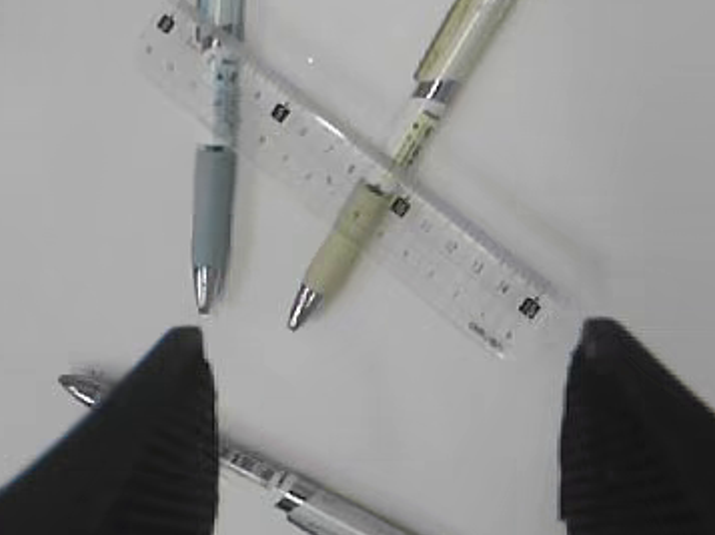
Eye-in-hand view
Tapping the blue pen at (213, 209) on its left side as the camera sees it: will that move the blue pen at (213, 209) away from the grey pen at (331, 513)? no
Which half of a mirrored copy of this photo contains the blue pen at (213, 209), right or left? right
